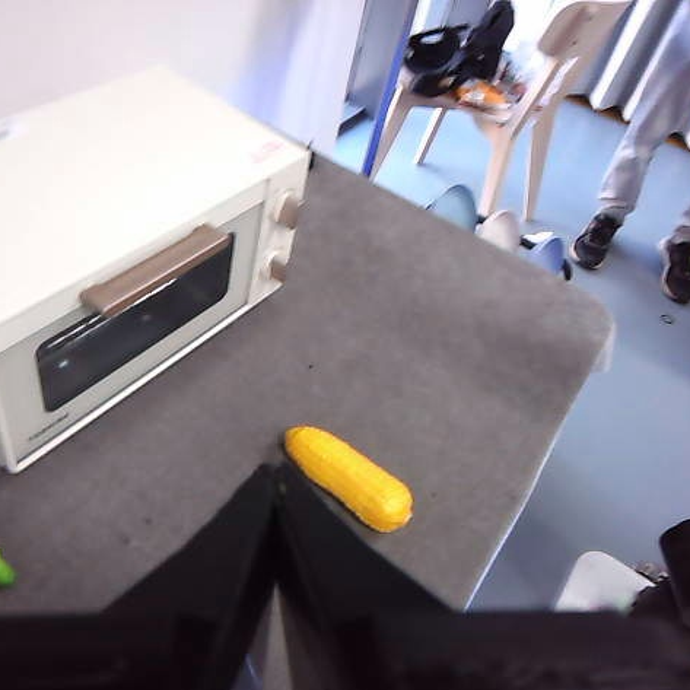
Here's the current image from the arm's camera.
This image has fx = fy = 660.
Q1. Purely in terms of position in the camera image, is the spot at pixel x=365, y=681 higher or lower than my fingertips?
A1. Lower

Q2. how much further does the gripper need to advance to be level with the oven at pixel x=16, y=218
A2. 39.3 cm

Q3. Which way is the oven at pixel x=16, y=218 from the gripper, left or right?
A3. Left

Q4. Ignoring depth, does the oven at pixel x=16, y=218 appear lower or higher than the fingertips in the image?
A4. Higher

